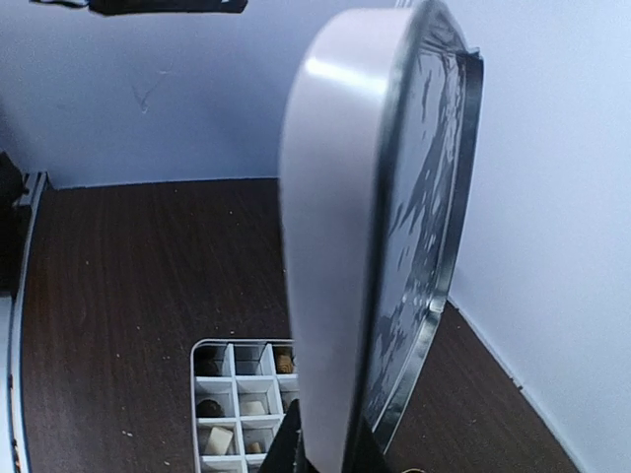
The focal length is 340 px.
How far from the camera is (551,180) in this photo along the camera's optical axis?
1.505 feet

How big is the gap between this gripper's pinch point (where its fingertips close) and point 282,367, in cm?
30.5

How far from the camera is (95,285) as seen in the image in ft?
1.289

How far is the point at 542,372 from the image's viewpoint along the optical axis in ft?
1.560

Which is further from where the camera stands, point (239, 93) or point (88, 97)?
point (239, 93)

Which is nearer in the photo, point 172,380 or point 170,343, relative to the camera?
point 172,380

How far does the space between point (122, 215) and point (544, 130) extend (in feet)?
2.417

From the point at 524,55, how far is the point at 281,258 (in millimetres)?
569

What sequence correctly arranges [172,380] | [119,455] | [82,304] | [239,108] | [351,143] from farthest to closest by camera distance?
[239,108]
[82,304]
[172,380]
[119,455]
[351,143]

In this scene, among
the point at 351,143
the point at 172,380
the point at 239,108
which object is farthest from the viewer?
the point at 239,108

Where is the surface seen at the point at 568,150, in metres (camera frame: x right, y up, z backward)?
(0.402, 0.136, -0.427)

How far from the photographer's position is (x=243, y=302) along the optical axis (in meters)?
0.468

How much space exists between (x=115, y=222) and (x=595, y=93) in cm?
81.5

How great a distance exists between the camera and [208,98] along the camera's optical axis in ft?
1.991

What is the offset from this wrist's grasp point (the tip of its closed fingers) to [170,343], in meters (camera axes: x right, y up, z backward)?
(-0.191, -0.083, -0.286)

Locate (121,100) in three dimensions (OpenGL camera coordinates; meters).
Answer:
(-0.370, 0.249, -0.513)

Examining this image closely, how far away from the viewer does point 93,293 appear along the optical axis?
0.382 meters

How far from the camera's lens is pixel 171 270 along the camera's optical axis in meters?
0.466

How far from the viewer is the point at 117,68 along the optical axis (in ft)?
1.549

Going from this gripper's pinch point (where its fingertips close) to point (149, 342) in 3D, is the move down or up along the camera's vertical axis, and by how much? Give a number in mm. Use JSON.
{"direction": "down", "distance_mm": 81}

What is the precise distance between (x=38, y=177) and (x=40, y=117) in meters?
0.123

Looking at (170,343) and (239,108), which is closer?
(170,343)

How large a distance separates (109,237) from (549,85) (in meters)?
0.770

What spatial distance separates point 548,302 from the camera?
0.474m

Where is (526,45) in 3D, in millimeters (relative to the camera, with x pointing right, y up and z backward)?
(367, 334, -450)

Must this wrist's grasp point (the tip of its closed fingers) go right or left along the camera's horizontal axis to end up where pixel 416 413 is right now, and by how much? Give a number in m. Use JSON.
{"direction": "right", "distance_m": 0.131}

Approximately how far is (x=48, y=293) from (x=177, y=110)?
0.414m
